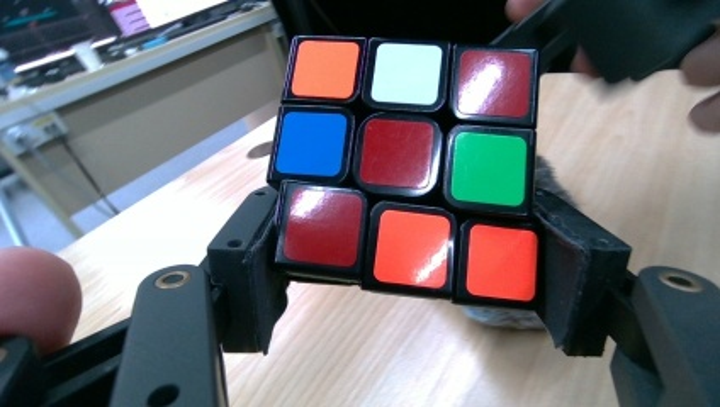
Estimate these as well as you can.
<question>At what distance from the camera does the surface at (168, 109) appear (cm)?</question>
<answer>150.9</answer>
<question>At what distance from the camera does the surface at (556, 307) appear (cm)?</question>
<answer>7.4</answer>
<question>At what distance from the camera does the surface at (114, 131) appear (cm)?</question>
<answer>137.3</answer>
